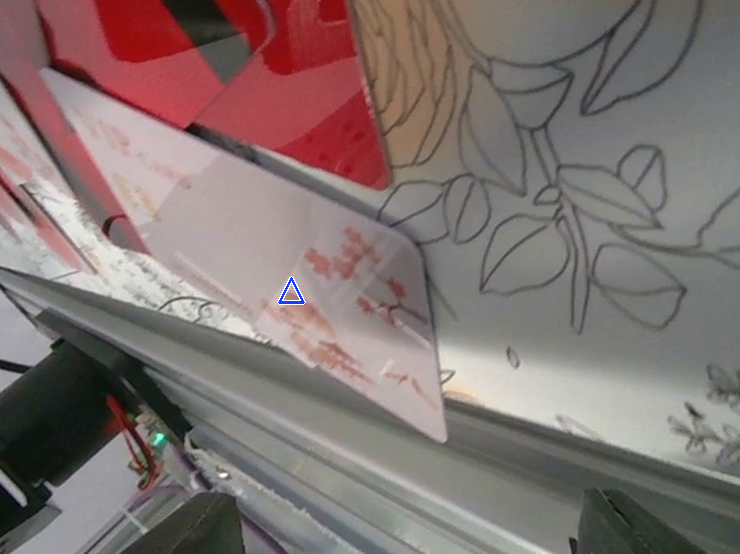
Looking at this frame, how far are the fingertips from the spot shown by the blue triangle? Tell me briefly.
4.7 centimetres away.
